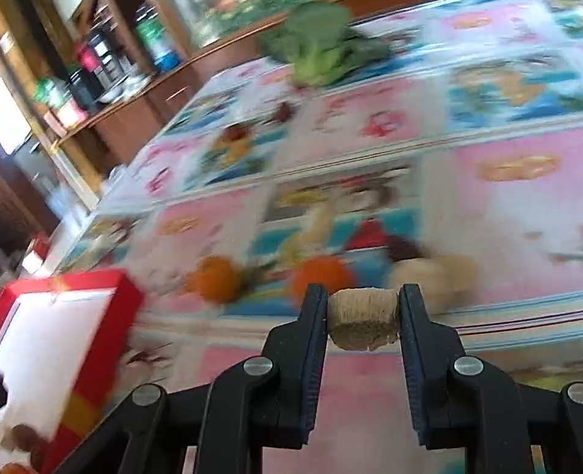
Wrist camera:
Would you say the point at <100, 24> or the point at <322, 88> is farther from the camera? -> point at <100, 24>
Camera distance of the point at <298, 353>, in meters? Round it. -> 0.09
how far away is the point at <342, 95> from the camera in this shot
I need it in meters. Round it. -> 0.38
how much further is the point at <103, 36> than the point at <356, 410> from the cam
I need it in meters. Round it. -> 1.36
